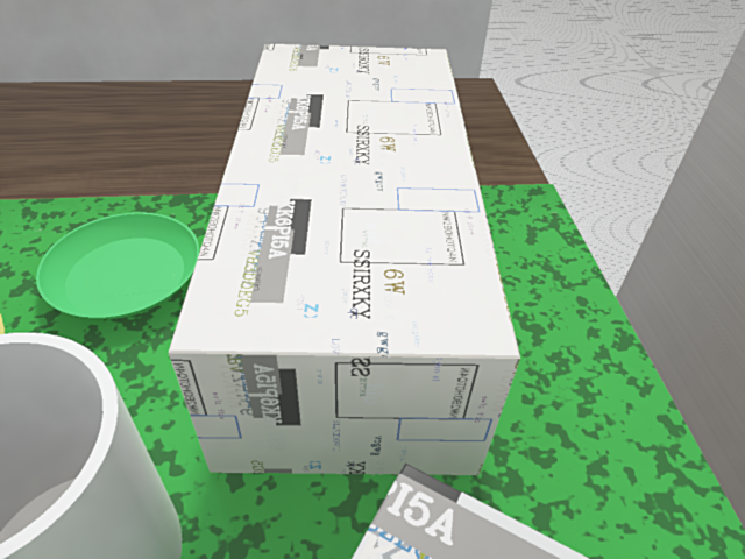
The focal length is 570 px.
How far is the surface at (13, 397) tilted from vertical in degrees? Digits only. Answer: 0
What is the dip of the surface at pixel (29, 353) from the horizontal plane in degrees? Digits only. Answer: 90
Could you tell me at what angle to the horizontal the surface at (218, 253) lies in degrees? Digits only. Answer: 0
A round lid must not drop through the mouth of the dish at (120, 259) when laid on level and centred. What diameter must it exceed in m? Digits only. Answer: 0.08
